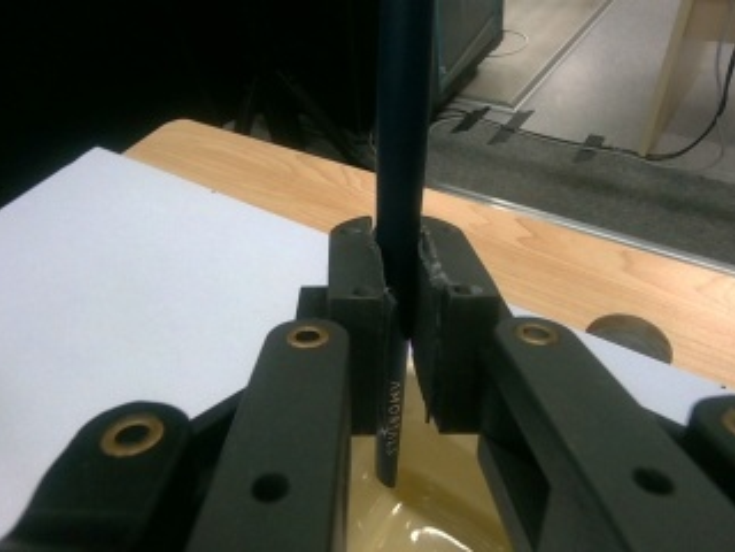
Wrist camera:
<question>For this image, determine the depth of the spot at (x=1, y=106). Reply in plain English.</question>
<answer>From the viewpoint of this photo, the spot at (x=1, y=106) is 760 mm away.</answer>
<question>How far are the spot at (x=717, y=159) and the spot at (x=5, y=323) from each other? Reply in plain English.</question>
<answer>The segment joining the spot at (x=717, y=159) and the spot at (x=5, y=323) has a length of 1616 mm.</answer>
<question>Has the spot at (x=717, y=159) got more than 900 mm of space between it and the camera?</question>
<answer>yes</answer>
<question>Distance from camera to the spot at (x=455, y=399): does it exceed 100 mm?</question>
<answer>no</answer>
<question>Let me know the depth of the spot at (x=65, y=412). Reply in plain English.</question>
<answer>Along the camera's viewing axis, the spot at (x=65, y=412) is 315 mm out.</answer>
